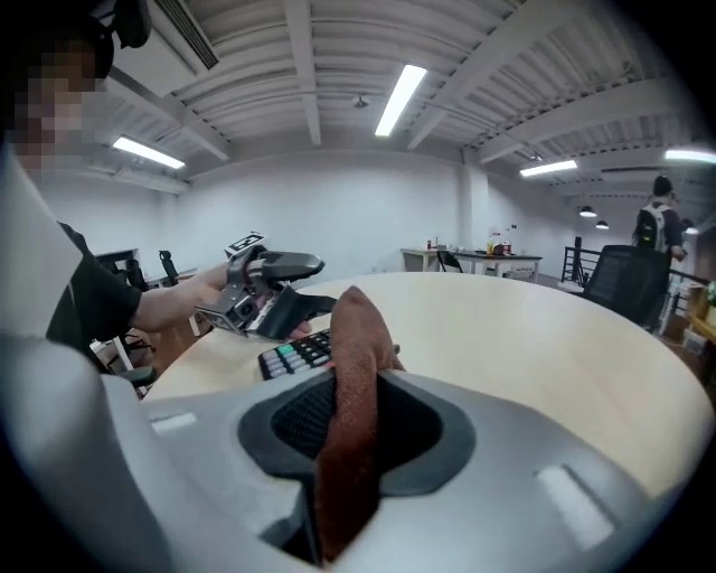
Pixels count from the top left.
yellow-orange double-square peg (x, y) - Not in this picture.
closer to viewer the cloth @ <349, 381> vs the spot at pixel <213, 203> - The cloth @ <349, 381>.
